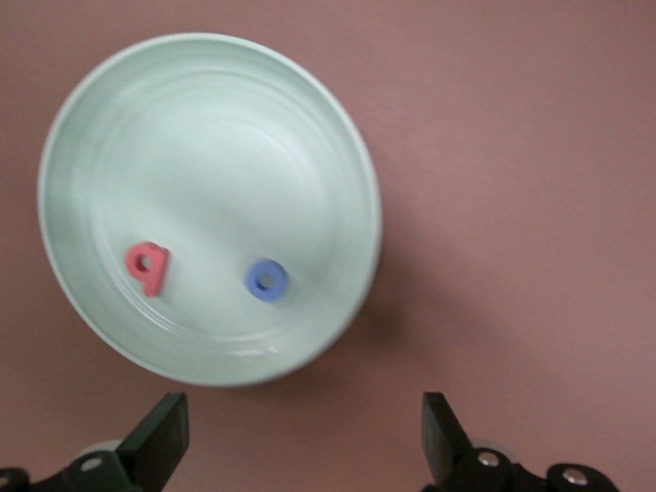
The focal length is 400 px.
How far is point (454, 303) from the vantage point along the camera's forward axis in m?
0.244

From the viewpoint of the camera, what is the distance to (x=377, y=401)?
0.260 meters

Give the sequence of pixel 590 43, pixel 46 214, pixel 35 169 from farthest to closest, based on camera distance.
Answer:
pixel 35 169
pixel 46 214
pixel 590 43

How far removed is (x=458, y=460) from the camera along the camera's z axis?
4.37 inches

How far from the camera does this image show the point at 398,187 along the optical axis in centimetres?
23.4

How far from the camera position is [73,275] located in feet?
0.787

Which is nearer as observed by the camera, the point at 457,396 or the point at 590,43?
the point at 590,43

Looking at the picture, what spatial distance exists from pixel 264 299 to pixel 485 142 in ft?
0.518

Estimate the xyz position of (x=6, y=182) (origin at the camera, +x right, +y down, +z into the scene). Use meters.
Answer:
(-0.210, -0.044, 0.255)

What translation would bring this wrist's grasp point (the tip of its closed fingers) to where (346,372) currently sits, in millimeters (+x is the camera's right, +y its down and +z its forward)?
(21, 17, 94)

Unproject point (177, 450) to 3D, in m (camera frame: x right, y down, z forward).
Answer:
(-0.055, 0.071, 0.141)

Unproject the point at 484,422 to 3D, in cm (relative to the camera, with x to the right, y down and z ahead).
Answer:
(9.9, 11.2, 25.6)

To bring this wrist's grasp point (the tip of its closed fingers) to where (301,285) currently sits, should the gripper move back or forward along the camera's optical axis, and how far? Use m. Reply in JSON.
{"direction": "forward", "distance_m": 0.079}

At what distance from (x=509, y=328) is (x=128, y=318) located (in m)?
0.237

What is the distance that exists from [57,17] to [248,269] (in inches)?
7.33

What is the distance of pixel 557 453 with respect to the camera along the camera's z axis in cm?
25.6

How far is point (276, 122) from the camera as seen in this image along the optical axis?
0.745ft

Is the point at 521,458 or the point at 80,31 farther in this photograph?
the point at 521,458

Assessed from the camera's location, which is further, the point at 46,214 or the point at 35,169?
the point at 35,169

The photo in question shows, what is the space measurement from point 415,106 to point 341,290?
11.3cm

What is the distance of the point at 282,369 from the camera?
23.1cm

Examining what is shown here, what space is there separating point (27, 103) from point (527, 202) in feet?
1.015

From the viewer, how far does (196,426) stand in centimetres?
27.6

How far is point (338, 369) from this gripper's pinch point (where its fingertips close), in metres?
0.097

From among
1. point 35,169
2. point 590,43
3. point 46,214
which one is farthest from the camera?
point 35,169

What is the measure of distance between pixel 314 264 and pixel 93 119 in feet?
0.494

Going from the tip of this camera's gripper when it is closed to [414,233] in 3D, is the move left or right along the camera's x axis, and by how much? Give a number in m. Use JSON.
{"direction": "right", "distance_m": 0.060}
